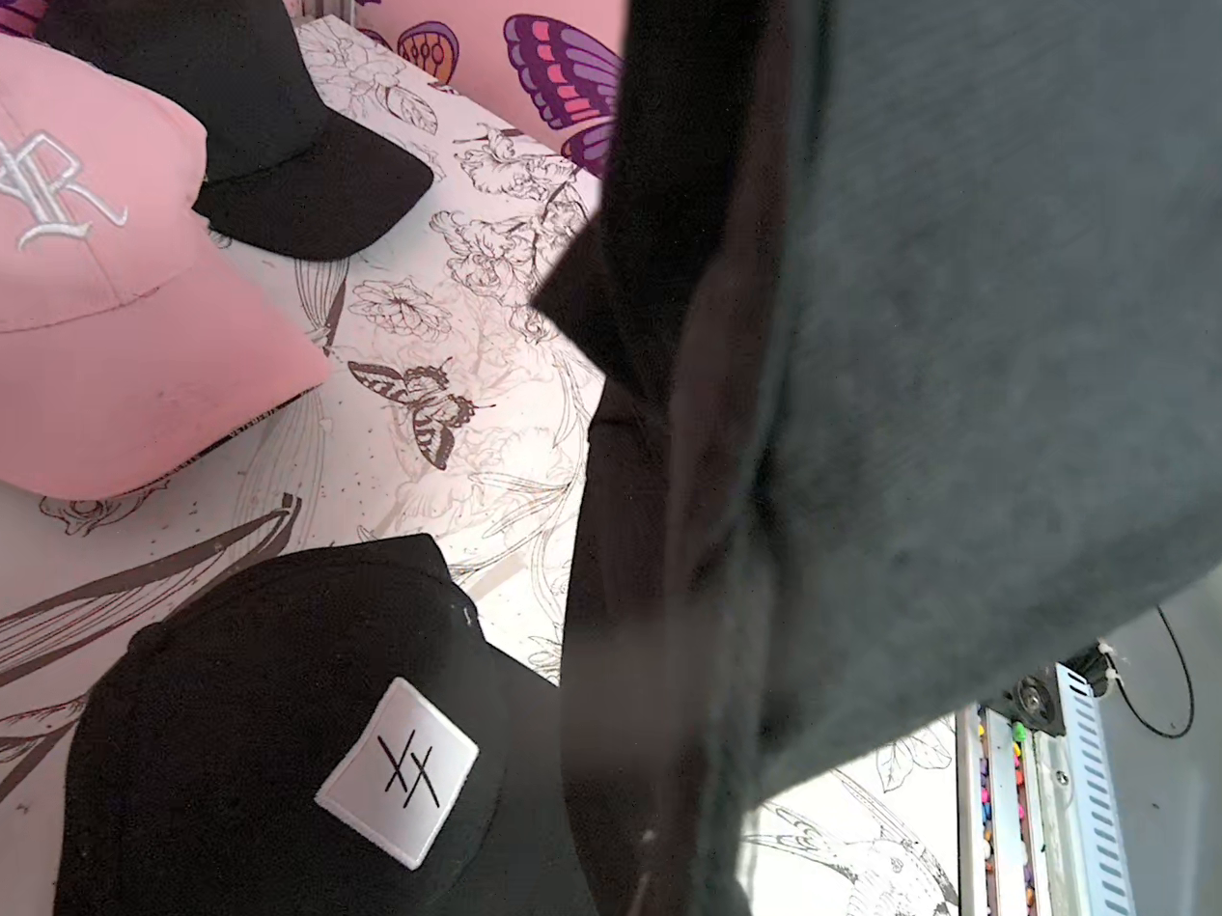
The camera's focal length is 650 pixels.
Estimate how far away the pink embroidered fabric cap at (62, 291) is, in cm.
28.0
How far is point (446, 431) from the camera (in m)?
0.403
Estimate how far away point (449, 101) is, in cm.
59.7
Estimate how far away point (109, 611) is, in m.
0.282
